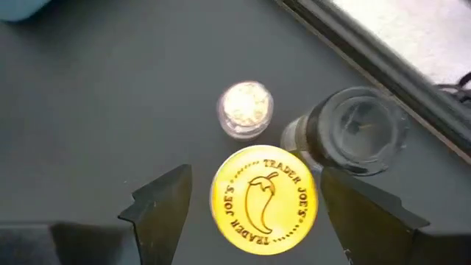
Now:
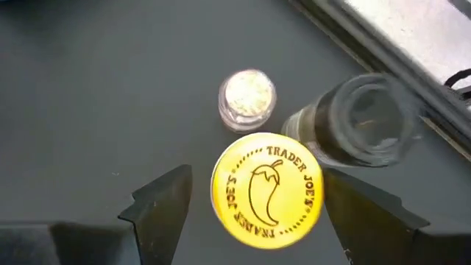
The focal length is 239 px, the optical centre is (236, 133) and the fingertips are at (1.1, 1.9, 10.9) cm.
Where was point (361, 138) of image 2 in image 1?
[351, 148]
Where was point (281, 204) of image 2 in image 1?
[275, 213]
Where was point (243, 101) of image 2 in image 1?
[240, 113]
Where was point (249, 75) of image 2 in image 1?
[247, 87]
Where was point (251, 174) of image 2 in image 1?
[248, 185]
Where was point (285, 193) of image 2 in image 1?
[280, 204]
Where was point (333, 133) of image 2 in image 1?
[324, 145]
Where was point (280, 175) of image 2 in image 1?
[275, 186]
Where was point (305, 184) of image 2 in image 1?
[298, 195]
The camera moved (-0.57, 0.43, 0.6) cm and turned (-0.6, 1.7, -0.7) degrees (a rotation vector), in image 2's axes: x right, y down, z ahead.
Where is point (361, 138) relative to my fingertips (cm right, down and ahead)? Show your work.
Same point in image 1: (351, 148)
Lens distortion: small
Corrected for the turn = (351, 148) rotated by (0.6, -1.7, 0.7) degrees = (342, 147)
Shift in x = 342 - 361 = -19 px
Pixels from centre = 342 - 236 = 106 px
Depth = (focal length · move right - pixels from centre · move ahead) / shift = (239 · (-0.57) - 106 · 0.6) / (-19) = (-136.23 - 63.6) / (-19) = -199.83 / (-19) = 10.5 cm
Right of the camera = (x - centre x) · depth / focal length = (361 - 236) · 10.5 / 239 = 5.5 cm
Down from the camera = (y - centre y) · depth / focal length = (138 - 133) · 10.5 / 239 = 0.2 cm
From the fingertips = (right, down, depth) - fingertips = (5.5, 0.2, 10.5) - (1.1, 1.9, 10.9) = (4.4, -1.7, -0.4) cm
Would the fingertips close on that exact spot? maybe
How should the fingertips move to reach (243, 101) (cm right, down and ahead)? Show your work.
Same point in image 1: (240, 113)
Lens distortion: small, but there's too little parallax to triangulate reliably
Estimated depth ≈ 14.7 cm
Right of the camera = (x - centre x) · depth / focal length = (243 - 236) · 14.7 / 239 = 0.4 cm
Down from the camera = (y - centre y) · depth / focal length = (101 - 133) · 14.7 / 239 = -2.0 cm
From the fingertips = (right, down, depth) - fingertips = (0.4, -2.0, 14.7) - (1.1, 1.9, 10.9) = (-0.7, -3.9, 3.8) cm
Would the fingertips close on that exact spot? no
